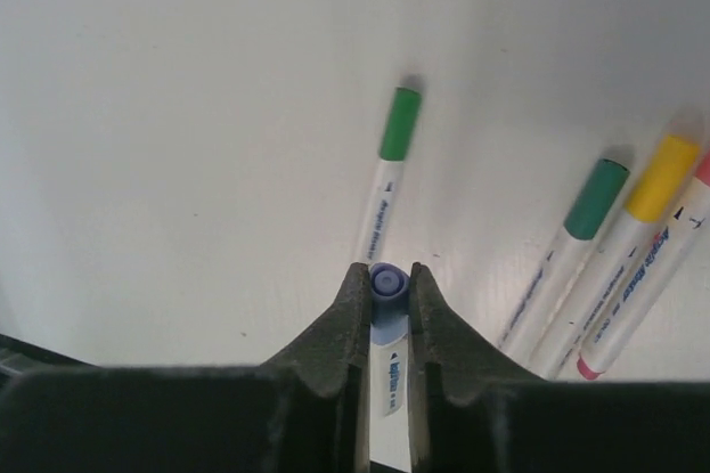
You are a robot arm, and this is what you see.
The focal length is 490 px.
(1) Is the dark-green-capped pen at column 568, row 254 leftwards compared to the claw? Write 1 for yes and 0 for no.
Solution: 0
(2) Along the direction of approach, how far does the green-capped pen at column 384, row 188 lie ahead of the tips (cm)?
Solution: 7.3 cm
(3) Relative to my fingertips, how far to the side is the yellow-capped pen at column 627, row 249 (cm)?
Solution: right: 8.6 cm
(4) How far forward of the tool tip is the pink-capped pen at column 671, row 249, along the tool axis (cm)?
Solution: 1.9 cm
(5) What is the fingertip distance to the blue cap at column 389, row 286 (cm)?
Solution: 2.3 cm
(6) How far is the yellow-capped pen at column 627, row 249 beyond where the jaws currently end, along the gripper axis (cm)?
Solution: 2.3 cm
